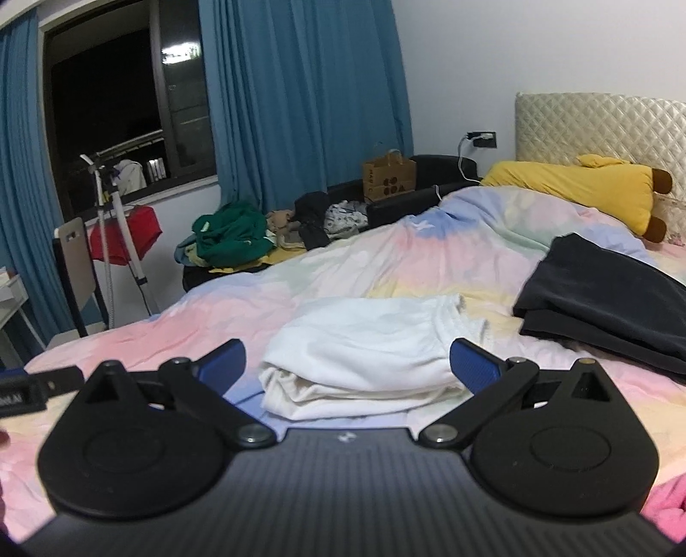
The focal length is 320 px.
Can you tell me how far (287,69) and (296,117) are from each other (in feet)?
1.03

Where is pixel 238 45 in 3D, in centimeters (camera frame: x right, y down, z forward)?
(-63.7, -130.1, 140.5)

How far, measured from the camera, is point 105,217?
1141 millimetres

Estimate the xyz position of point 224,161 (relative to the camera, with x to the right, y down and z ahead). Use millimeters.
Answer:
(-706, -625, 1628)

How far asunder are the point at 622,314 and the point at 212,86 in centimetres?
193.7

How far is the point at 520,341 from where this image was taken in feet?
1.60

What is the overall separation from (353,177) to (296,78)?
2.446 feet

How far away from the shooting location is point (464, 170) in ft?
5.38

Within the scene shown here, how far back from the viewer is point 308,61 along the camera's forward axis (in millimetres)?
1588

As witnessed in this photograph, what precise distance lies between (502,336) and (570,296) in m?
0.15

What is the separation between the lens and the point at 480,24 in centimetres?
118.0

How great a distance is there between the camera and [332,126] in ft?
6.03

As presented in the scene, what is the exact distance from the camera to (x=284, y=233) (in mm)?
1634

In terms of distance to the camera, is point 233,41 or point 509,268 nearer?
point 509,268

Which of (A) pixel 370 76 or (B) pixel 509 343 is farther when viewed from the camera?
(A) pixel 370 76

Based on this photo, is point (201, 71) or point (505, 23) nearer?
point (505, 23)

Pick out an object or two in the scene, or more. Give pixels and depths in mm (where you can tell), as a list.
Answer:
- white garment (365, 342)
- dark garment (600, 300): 427 mm
- yellow pillow (578, 188): 895 mm

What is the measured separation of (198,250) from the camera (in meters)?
1.38
